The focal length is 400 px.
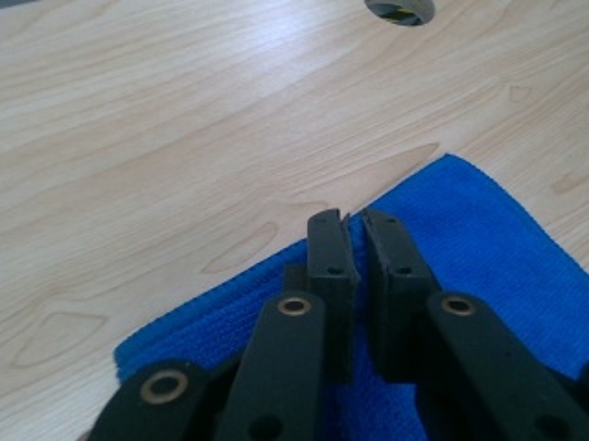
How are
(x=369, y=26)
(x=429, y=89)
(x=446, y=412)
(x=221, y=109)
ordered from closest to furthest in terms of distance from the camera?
1. (x=446, y=412)
2. (x=221, y=109)
3. (x=429, y=89)
4. (x=369, y=26)

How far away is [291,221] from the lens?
174 mm

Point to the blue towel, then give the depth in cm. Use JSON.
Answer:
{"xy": [488, 239], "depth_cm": 17.5}

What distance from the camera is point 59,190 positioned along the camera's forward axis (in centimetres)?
17.1

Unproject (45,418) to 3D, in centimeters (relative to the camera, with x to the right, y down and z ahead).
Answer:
(-8.0, 6.4, 13.1)

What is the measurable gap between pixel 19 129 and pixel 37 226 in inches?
2.09

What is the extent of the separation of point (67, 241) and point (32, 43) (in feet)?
0.396

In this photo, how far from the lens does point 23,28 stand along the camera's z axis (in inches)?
8.42

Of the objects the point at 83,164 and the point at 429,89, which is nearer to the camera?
the point at 83,164

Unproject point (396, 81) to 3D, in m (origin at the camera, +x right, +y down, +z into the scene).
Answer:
(0.058, -0.079, 0.224)

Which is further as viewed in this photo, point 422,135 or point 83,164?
point 422,135

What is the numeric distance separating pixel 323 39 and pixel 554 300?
184 mm

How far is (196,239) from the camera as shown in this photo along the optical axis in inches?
6.53

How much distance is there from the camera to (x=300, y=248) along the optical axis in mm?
164

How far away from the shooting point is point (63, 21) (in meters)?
0.220

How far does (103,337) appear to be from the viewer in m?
0.144

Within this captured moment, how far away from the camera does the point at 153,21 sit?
22.7 cm

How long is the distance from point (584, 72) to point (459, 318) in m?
0.263
